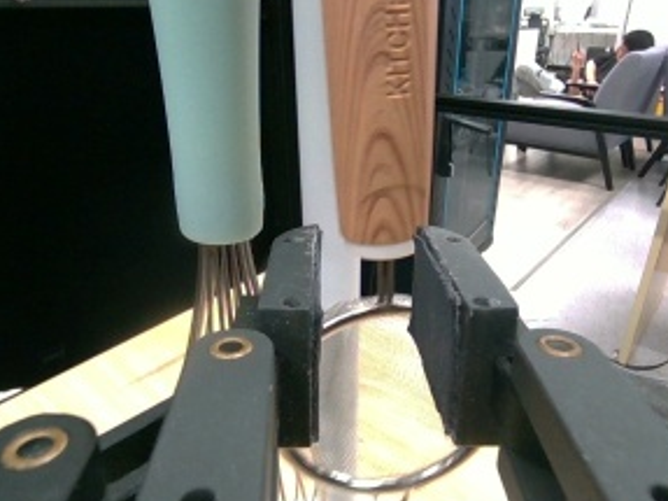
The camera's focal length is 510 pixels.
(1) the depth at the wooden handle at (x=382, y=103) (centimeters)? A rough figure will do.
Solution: 11cm.
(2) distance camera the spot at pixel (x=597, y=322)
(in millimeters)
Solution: 1743mm.
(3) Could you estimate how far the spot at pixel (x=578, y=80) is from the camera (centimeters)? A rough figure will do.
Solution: 351cm.
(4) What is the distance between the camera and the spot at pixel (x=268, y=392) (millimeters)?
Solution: 62mm.
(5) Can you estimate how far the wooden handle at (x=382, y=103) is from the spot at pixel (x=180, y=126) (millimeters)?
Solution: 45mm.
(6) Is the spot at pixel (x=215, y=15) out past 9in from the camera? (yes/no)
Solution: No.
